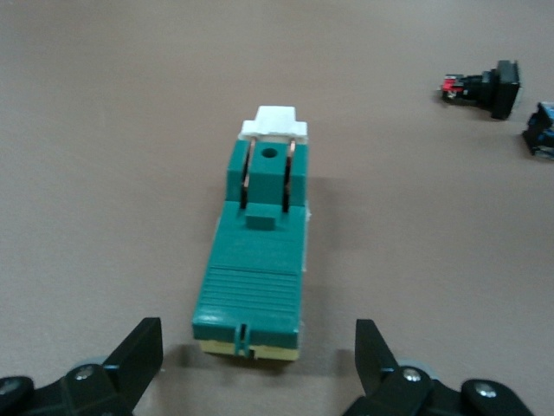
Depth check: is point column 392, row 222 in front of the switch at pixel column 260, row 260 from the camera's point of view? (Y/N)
N.

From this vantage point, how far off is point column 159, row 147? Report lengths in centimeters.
Around 25.8 cm.

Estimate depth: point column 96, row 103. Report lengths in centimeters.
Around 30.4 cm.

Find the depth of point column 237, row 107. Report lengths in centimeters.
Around 30.2 cm.

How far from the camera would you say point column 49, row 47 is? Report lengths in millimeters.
Around 392 mm.

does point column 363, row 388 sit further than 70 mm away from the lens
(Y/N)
Y.

